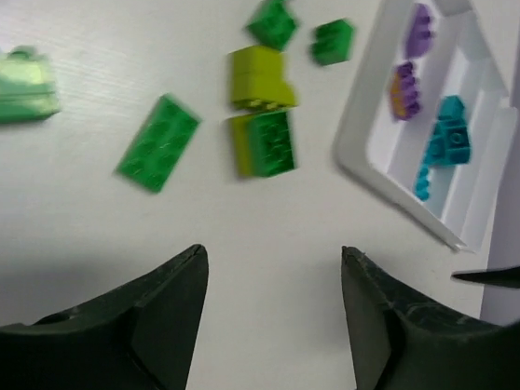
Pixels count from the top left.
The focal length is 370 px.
> If the yellow-green lego at pixel (x=239, y=123) were turned to face the green lego at pixel (x=156, y=151), would it be facing to the right or left in the photo? Format: JSON
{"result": "left"}
> Turn this picture upside down. Is the yellow-green lego at pixel (x=239, y=123) then on the left or right of the green lego at pixel (x=156, y=151)? Format: JSON
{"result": "left"}
